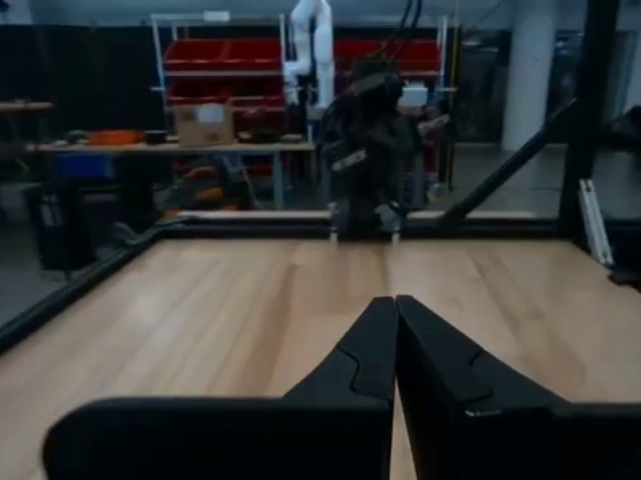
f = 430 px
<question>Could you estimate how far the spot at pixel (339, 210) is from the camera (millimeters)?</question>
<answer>760</answer>
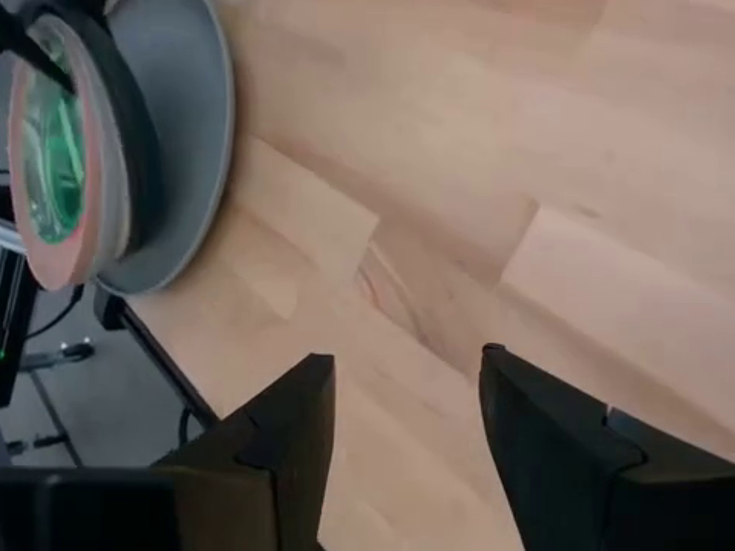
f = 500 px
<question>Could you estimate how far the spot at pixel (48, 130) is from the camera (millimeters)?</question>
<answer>373</answer>
